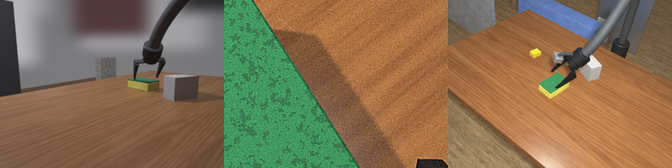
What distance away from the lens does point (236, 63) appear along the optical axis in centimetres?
10.4

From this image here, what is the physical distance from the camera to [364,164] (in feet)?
0.46

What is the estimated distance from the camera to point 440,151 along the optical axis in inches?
5.76

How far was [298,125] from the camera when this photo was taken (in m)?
0.10

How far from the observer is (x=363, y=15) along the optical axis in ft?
0.52

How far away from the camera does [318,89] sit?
0.14 metres

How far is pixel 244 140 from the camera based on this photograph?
9.8cm

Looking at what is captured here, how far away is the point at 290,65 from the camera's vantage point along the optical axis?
4.23 inches
